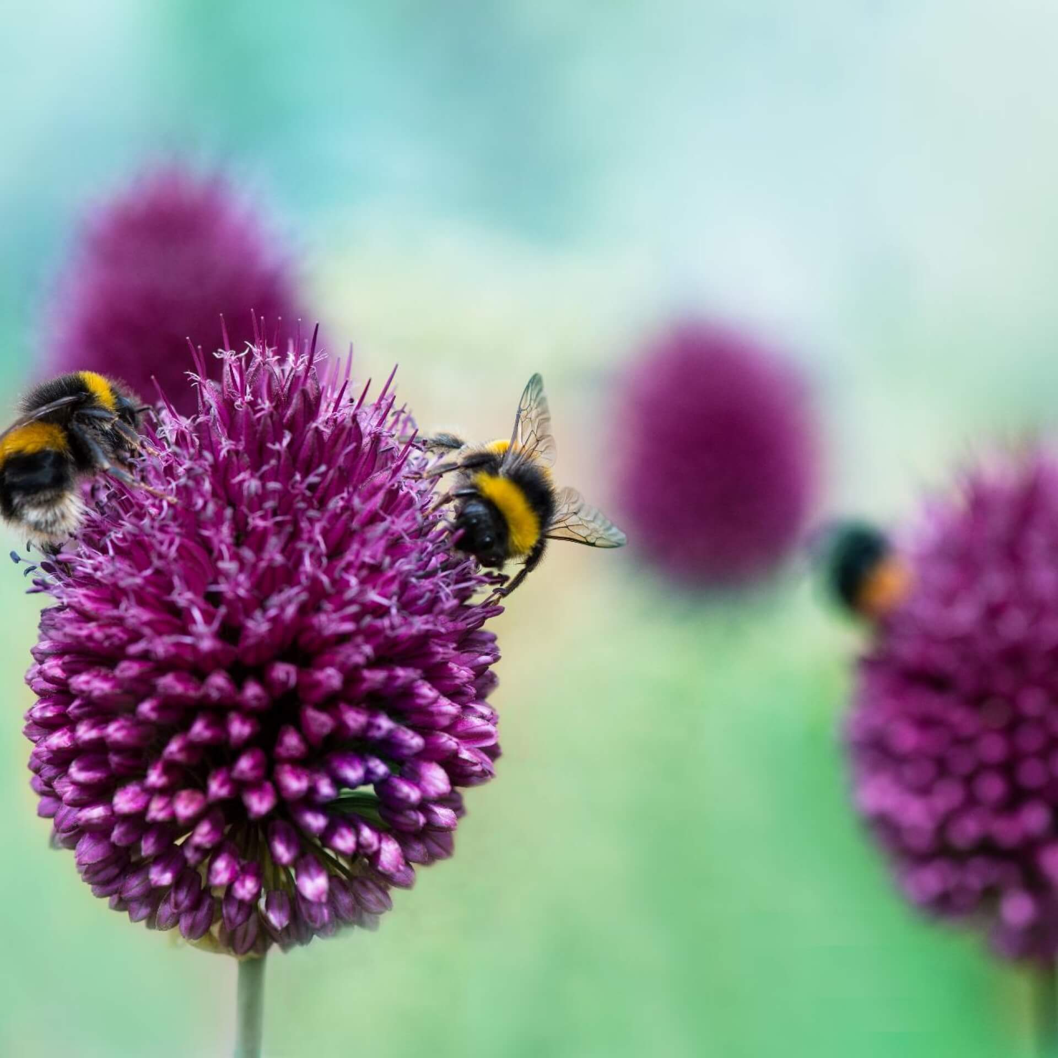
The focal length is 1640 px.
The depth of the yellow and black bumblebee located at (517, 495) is thirteen centimetres.
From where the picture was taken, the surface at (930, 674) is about sixteen centimetres away.
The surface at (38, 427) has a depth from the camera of thirteen centimetres.
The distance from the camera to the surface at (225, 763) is eleven centimetres.
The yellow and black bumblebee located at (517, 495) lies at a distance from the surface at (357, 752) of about three centimetres.
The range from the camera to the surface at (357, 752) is eleven centimetres.
